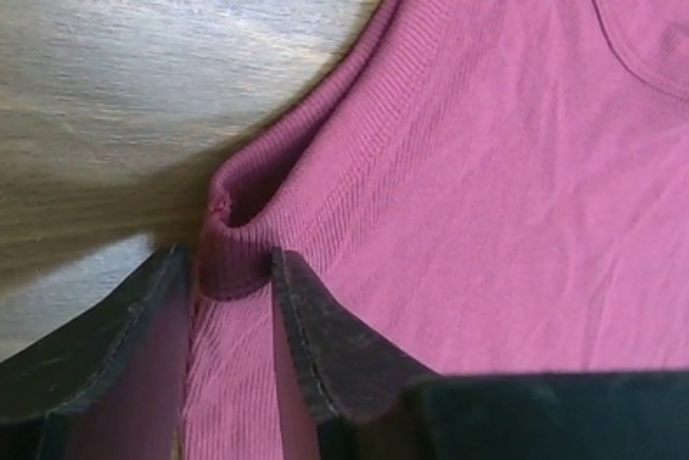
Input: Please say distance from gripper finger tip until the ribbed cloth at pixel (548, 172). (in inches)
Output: 5.2
